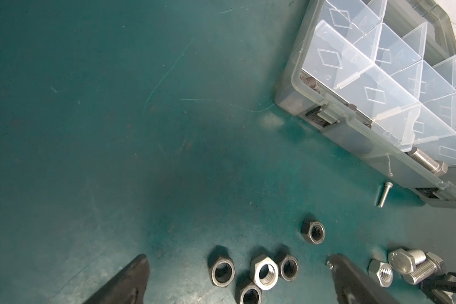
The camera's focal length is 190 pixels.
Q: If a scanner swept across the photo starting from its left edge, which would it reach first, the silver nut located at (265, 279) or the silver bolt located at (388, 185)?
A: the silver nut
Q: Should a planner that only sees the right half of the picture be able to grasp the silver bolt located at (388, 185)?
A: yes
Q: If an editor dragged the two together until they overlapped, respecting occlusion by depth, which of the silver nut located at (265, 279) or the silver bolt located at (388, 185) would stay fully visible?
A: the silver nut
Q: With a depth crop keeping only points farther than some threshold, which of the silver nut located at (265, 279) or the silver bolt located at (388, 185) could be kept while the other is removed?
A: the silver bolt
